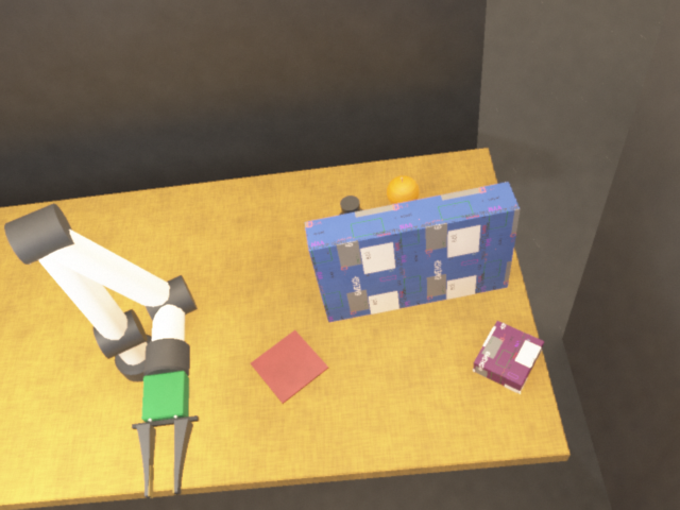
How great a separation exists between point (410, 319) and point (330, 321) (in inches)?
5.16

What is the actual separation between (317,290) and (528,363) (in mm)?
368

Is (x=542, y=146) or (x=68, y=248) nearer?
(x=68, y=248)

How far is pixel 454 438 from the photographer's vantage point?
3.010 ft

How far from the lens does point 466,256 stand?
3.169 ft

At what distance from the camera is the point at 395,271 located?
0.969 m

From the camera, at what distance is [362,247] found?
90.8cm

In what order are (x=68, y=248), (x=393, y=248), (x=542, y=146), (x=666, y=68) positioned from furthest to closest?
(x=542, y=146), (x=666, y=68), (x=393, y=248), (x=68, y=248)

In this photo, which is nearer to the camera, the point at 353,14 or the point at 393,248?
the point at 393,248

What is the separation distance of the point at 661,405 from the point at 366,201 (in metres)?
0.696

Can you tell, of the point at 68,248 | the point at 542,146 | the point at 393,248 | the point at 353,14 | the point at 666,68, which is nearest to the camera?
the point at 68,248

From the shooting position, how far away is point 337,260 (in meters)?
0.925

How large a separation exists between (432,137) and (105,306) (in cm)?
81.4

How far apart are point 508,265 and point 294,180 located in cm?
46.8

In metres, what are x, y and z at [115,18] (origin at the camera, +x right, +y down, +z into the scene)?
(-0.403, -0.424, 1.144)

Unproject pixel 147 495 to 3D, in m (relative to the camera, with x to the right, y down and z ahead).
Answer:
(-0.235, 0.294, 0.779)

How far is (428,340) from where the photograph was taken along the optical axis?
1015 mm

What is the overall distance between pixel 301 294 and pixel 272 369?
146mm

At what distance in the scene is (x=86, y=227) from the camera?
1.254m

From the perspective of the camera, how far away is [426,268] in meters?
0.974

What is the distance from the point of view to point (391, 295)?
3.349 ft

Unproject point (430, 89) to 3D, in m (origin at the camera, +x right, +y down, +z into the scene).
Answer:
(0.186, -0.338, 1.307)

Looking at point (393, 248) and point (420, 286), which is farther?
point (420, 286)
